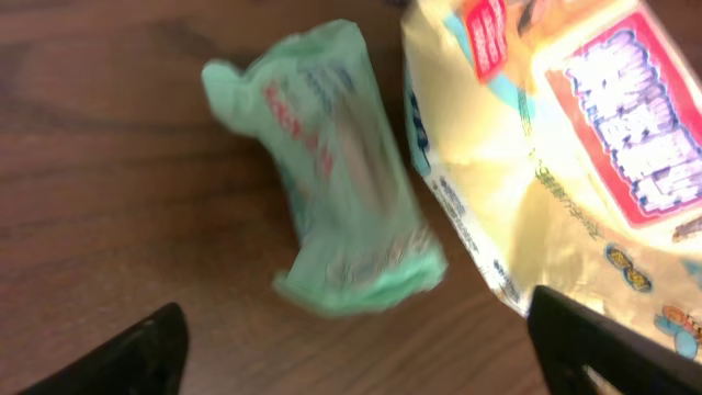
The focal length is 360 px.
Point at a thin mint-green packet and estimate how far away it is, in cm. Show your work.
Location: (301, 102)
Edges: (278, 44), (373, 309)
Apparent span = √((373 − 278)² + (309 − 44)²) = 282 px
True span ≈ 11.2 cm
Distance from the camera = focal length × true span ÷ apparent span = 360 × 11.2 ÷ 282 = 14.3 cm
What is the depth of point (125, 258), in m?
0.148
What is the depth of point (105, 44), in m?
0.157
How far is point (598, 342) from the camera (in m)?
0.067
